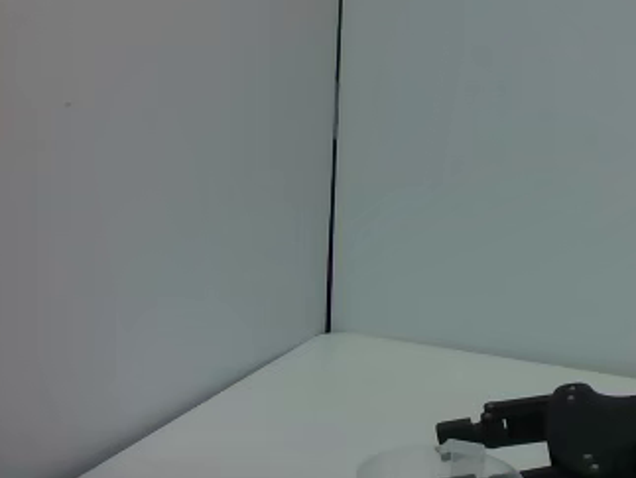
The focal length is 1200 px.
Assess if pixel (81, 447) is at a larger distance from the camera than pixel (430, 164). (yes/no)
Answer: No.
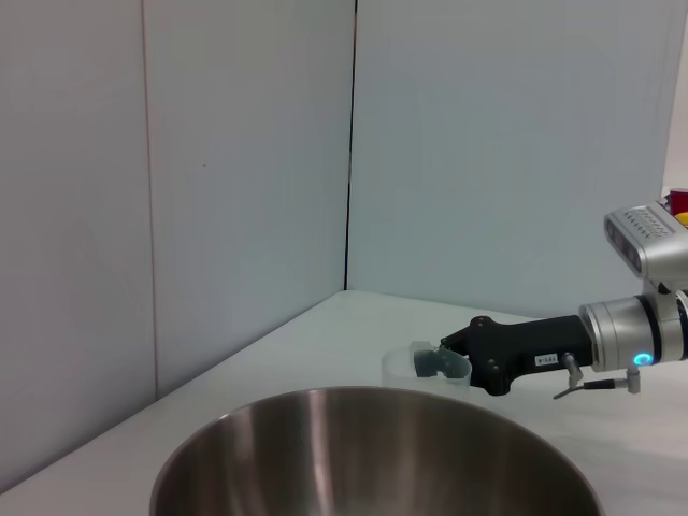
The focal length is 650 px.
Assess if pixel (518, 215) is at a larger distance from the camera than the cup at pixel (424, 362). (yes/no)
Answer: Yes.
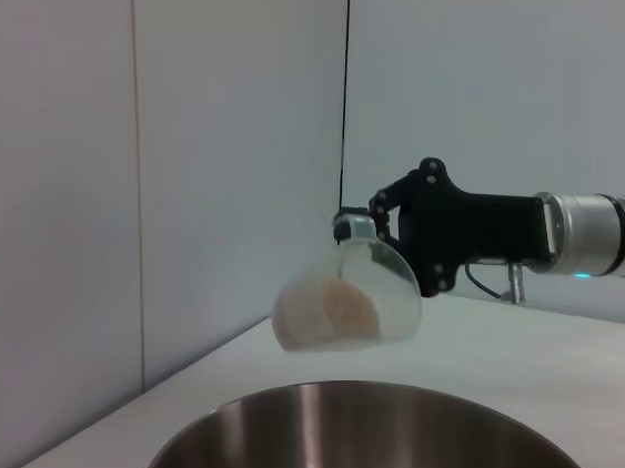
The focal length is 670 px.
Assess if pixel (82, 171) is at a larger distance from the camera than pixel (210, 176). (yes/no)
Answer: No.
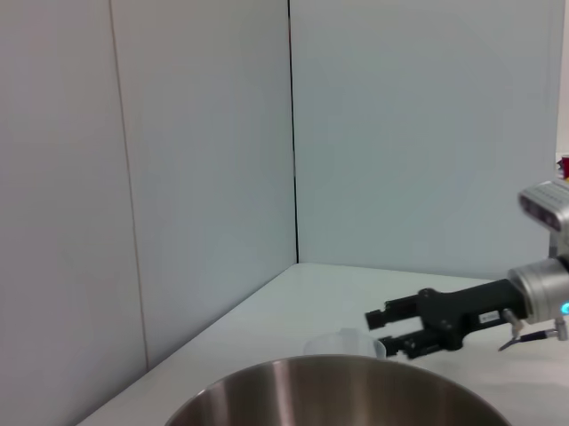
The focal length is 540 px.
Assess if pixel (72, 235) is at a larger distance from the camera than pixel (227, 135). (yes/no)
Answer: No.
